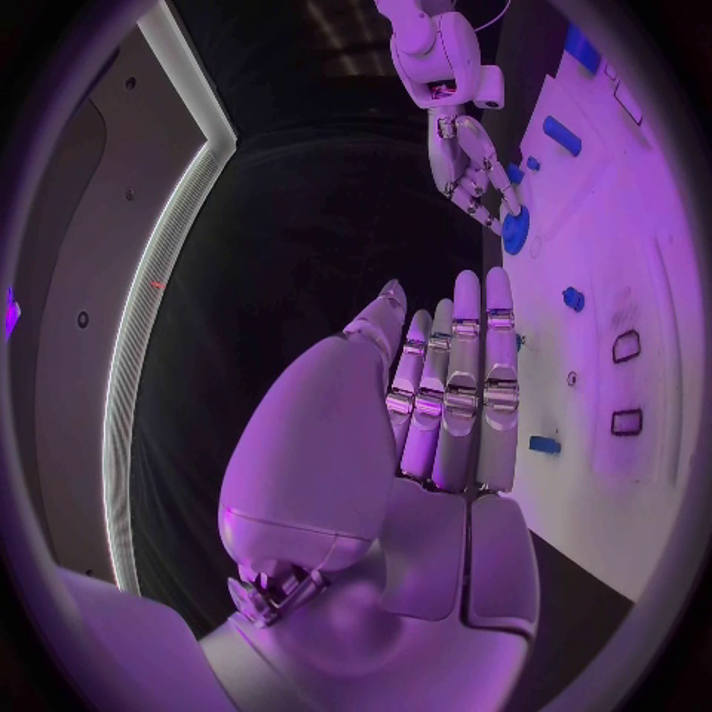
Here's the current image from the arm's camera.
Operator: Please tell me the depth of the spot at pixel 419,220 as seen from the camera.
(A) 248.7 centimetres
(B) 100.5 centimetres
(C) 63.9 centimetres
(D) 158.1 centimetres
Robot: (C) 63.9 centimetres
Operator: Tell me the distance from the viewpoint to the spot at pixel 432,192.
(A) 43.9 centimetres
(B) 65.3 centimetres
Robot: (B) 65.3 centimetres
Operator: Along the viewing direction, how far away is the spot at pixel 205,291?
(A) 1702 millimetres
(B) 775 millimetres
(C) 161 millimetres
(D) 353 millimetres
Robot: (B) 775 millimetres
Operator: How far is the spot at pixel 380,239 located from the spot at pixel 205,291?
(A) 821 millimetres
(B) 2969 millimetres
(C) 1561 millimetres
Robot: (A) 821 millimetres
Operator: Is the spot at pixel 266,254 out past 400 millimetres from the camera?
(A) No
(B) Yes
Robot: (B) Yes
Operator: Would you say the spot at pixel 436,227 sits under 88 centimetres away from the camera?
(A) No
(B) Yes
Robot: (B) Yes
